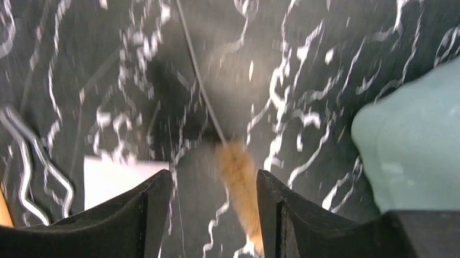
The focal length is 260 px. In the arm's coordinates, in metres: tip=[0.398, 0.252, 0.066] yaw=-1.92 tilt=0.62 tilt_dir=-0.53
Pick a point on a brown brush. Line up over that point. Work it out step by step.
Brown brush: at (237, 166)
Spot straight below the gripper: (206, 151)
Gap right in the image ≈ 0.020 m
Gap up in the image ≈ -0.006 m
Image right, in the arm's axes = (cos(yaw), sin(yaw)) = (cos(-1.92), sin(-1.92)) = (-0.342, -0.940)
Image up, in the arm's axes = (-sin(yaw), cos(yaw)) = (0.940, -0.342)
Move = gap right * image right + gap up * image up = 0.020 * (-0.342, -0.940) + (-0.006) * (0.940, -0.342) = (-0.012, -0.017) m
Goal = tip + move = (0.398, 0.252) + (-0.012, -0.017) = (0.386, 0.235) m
Length of the move = sqrt((-0.012)^2 + (-0.017)^2) = 0.021 m
Lined up before the move (within 0.02 m)? 0.021 >= 0.02, so no
